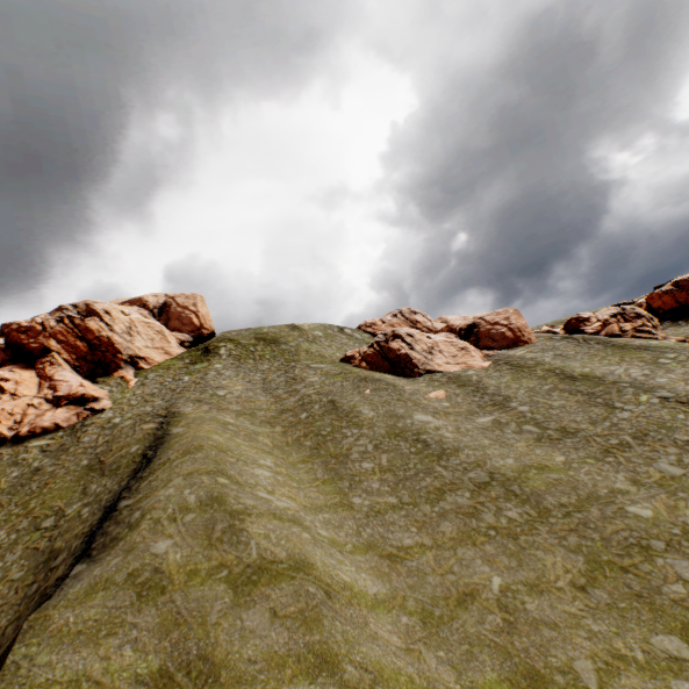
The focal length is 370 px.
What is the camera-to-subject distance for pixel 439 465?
78.5 feet

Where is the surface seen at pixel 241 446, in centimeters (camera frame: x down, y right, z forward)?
(708, -707, 2555)

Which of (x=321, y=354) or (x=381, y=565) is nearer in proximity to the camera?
(x=381, y=565)

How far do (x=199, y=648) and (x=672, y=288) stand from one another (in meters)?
68.2

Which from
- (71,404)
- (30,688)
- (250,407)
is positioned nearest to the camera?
(30,688)

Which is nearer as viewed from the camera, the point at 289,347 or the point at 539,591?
the point at 539,591

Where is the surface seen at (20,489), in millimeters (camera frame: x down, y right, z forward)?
(11250, -24940, 28876)

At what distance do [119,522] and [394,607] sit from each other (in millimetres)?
13214

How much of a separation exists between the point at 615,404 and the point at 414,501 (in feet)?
60.6

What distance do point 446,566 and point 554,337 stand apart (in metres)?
38.4

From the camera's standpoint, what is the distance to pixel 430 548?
58.0ft

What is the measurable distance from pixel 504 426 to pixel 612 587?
1446 centimetres

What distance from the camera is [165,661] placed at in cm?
1104

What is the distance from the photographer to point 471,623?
45.5ft

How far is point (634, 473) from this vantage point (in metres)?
21.0

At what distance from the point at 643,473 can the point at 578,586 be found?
9.73 metres

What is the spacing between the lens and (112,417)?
37983mm

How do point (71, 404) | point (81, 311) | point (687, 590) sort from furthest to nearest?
point (81, 311) → point (71, 404) → point (687, 590)

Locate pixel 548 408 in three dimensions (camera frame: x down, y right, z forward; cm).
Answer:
(527, 1668, 2997)

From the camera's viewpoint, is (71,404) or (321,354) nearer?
(71,404)

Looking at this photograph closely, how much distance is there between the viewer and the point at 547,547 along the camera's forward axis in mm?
17172

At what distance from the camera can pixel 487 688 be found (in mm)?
11680

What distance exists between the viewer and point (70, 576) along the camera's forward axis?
14718 mm
